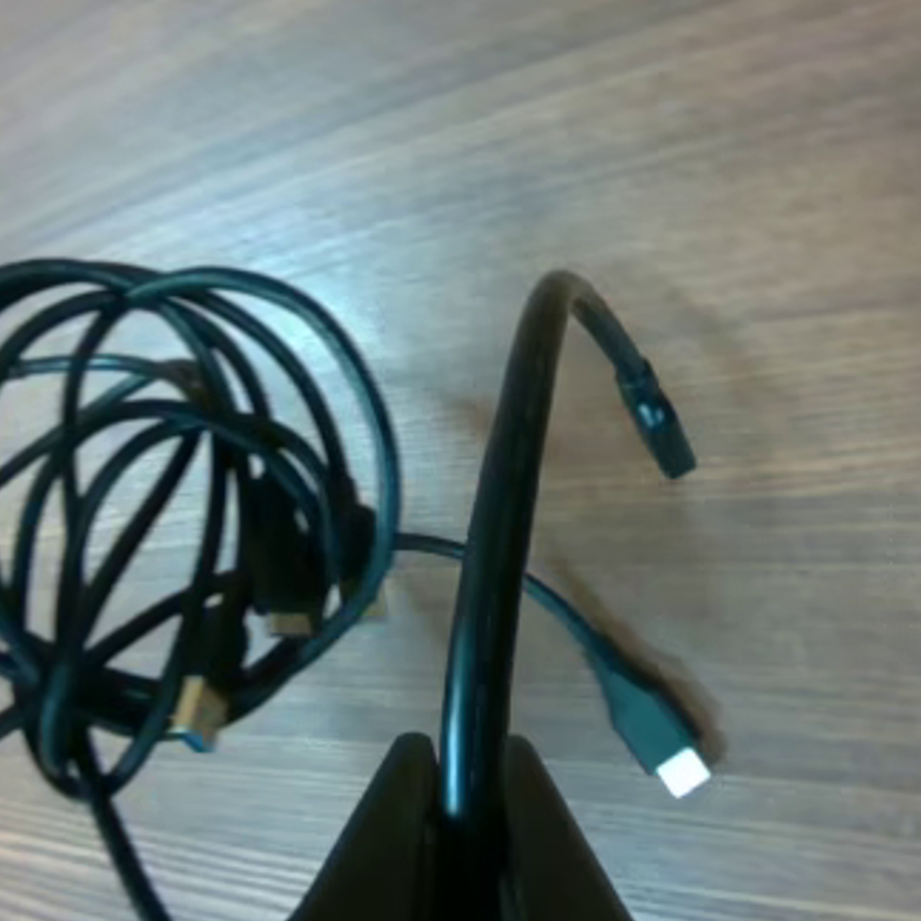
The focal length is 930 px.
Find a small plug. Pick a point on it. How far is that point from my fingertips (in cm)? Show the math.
Where the fingertips would meet: at (465, 782), depth ≈ 9.5 cm
Small plug: at (657, 728), depth ≈ 28.2 cm
Forward = object depth - fingertip depth = 28.2 - 9.5 = 18.7 cm
Right of the fingertips ≈ 5.8 cm
Down from the fingertips ≈ 5.2 cm
Straight-line distance = sqrt(forward^2 + right^2 + down^2) = sqrt(18.7^2 + 5.8^2 + 5.2^2) = 20.3 cm
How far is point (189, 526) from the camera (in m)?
0.39
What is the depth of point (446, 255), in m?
0.33
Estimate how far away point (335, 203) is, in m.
0.35
